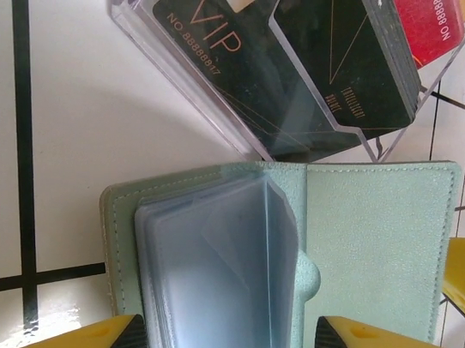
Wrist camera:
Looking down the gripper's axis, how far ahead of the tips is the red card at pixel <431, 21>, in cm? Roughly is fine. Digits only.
8

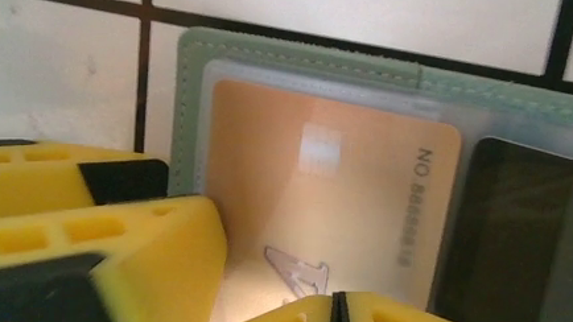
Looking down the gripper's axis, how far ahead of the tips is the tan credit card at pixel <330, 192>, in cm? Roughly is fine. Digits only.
3

